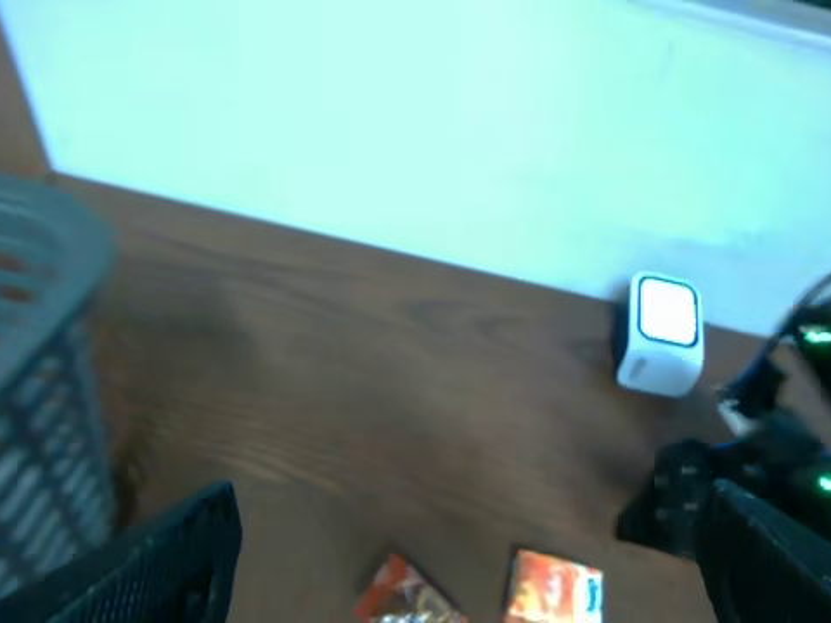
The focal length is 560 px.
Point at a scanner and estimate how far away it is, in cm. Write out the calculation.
Pixel: (665, 334)
Edges: (658, 274), (658, 393)
Apparent size = 393 − 274 = 119 px
True size ≈ 13.9 cm
Depth = focal length × true size / apparent size = 560 × 13.9 / 119 = 65.4 cm
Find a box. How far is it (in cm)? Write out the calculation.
Pixel: (554, 587)
Edges: (506, 584), (603, 584)
Apparent size = 603 − 506 = 97 px
True size ≈ 7.9 cm
Depth = focal length × true size / apparent size = 560 × 7.9 / 97 = 45.6 cm
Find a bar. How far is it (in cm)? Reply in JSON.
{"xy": [412, 594], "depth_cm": 41.3}
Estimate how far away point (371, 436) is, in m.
0.541
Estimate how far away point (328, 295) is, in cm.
66.7
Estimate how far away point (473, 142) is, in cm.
63.7
